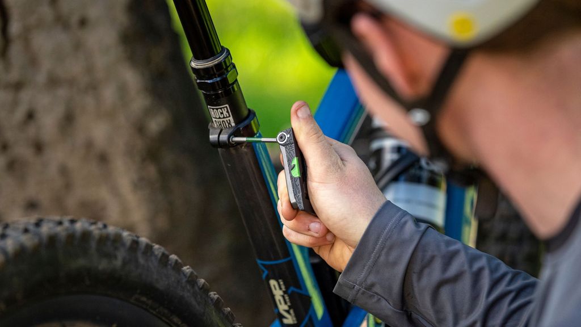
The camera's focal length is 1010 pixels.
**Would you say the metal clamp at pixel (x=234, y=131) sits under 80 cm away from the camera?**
No

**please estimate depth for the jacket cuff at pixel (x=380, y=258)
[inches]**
The jacket cuff at pixel (x=380, y=258) sits about 37.9 in away.

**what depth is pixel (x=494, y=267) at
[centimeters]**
I'd estimate 98.4 cm.

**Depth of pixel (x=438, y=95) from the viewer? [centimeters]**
Approximately 73.8 cm.

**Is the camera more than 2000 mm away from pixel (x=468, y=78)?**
No

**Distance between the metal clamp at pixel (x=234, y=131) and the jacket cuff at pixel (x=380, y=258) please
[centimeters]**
It's about 18.8 cm.

